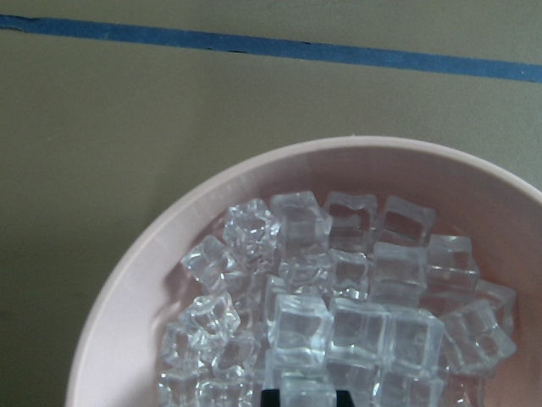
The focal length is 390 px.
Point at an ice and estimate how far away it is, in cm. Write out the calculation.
Position in the image: (352, 212)
Opposite edges: (346, 250), (351, 195)
Apparent size = √((351 - 346)² + (250 - 195)²) = 55 px
Physical size ≈ 2.6 cm
Distance = focal length · physical size / apparent size = 390 · 2.6 / 55 = 18.4 cm
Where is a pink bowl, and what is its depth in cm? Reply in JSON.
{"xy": [480, 201], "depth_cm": 15.0}
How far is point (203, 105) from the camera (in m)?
0.229
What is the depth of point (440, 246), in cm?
17.8
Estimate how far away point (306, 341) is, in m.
0.172
